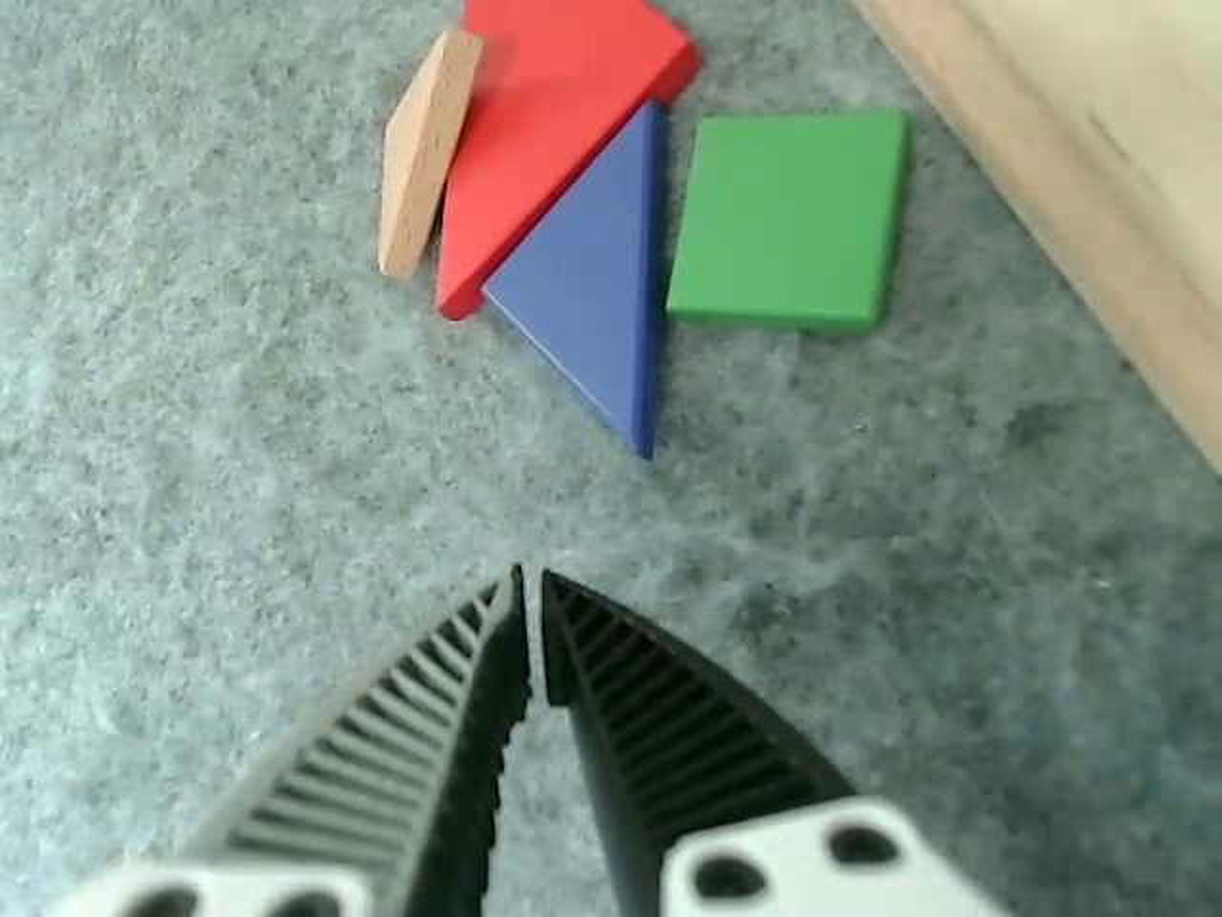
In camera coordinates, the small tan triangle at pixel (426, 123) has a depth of 0.160m.
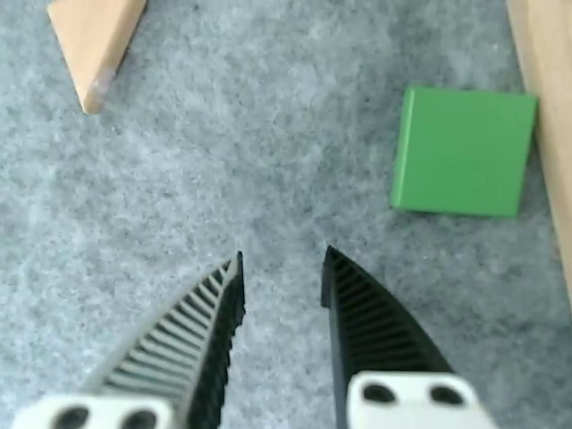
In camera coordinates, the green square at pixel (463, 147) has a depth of 0.117m.
